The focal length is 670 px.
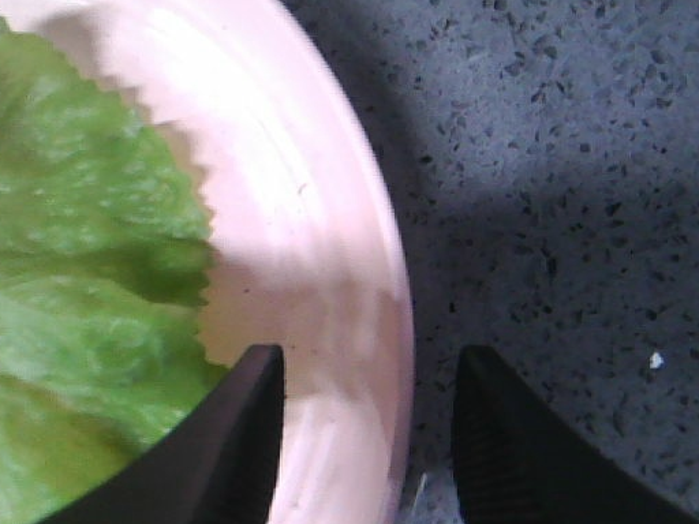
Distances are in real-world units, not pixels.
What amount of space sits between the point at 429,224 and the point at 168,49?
0.070 m

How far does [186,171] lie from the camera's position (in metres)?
0.151

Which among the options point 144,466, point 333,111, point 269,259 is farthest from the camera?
point 269,259

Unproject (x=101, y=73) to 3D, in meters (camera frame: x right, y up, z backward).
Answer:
(-0.056, 0.043, -0.155)

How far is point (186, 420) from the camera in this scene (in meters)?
0.092

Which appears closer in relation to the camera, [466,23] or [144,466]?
[144,466]

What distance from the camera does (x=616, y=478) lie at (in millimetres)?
79

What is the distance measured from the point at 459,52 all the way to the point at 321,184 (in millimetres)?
44

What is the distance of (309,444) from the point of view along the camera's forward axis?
0.140 metres

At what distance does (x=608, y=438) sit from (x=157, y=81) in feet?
0.412

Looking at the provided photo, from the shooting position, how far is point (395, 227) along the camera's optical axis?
0.128 m

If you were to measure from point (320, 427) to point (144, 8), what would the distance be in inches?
3.88

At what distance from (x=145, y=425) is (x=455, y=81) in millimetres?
97

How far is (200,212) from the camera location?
0.148 metres

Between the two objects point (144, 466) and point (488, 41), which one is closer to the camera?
point (144, 466)

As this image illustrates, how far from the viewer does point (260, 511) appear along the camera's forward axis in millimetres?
104

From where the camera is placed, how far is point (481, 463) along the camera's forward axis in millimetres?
103

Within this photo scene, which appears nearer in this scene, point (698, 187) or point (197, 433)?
point (197, 433)

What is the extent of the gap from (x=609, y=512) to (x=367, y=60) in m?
0.107

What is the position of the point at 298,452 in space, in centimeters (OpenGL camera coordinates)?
(-1.0, -3.9, -14.3)

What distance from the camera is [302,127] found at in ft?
0.442

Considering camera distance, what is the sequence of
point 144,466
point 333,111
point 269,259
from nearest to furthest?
point 144,466
point 333,111
point 269,259

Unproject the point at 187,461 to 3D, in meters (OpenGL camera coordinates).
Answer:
(-0.019, -0.023, -0.081)
